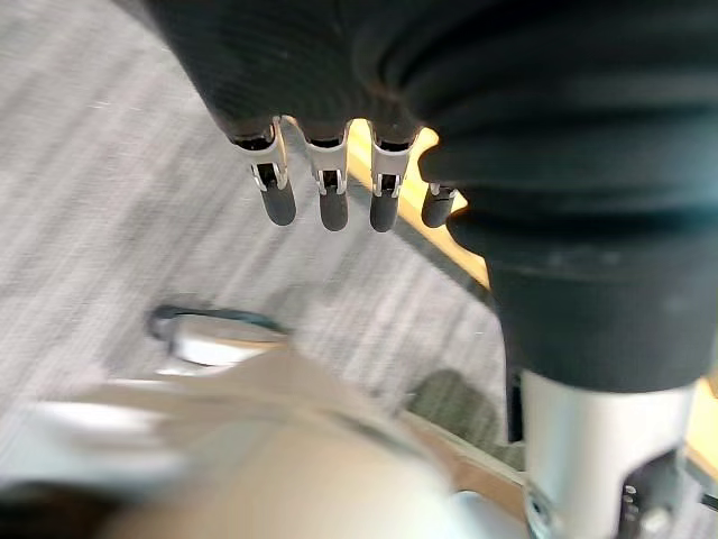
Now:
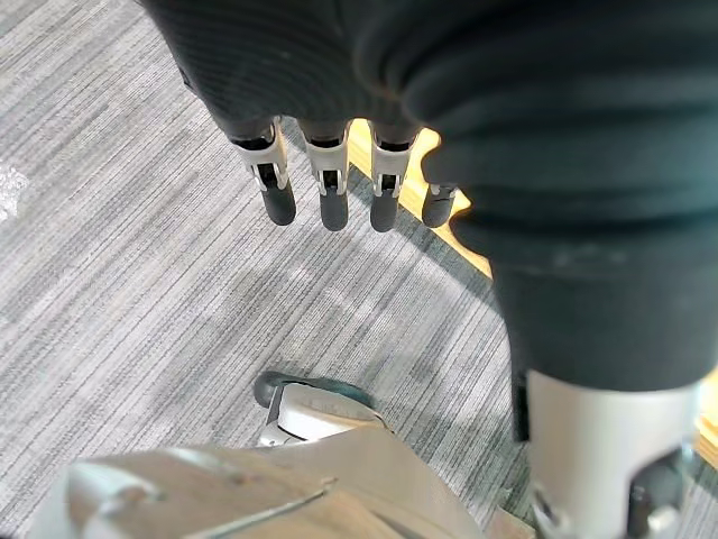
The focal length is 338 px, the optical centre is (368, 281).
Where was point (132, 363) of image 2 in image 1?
out of view
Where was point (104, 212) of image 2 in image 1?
out of view
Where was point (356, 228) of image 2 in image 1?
hidden
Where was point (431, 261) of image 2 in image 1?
hidden
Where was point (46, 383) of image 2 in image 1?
out of view
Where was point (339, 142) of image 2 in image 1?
on the gripper
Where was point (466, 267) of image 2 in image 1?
hidden
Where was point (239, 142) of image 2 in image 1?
on the gripper
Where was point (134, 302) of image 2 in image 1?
out of view
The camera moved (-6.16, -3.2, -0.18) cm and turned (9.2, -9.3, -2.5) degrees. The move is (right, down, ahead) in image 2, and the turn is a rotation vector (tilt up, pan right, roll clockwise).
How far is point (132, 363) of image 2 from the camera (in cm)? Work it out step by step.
Same point in image 1: out of view, so can't triangulate
Estimated depth: about 49.0 cm
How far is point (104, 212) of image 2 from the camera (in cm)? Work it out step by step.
Same point in image 1: out of view, so can't triangulate
Estimated depth: about 50.9 cm
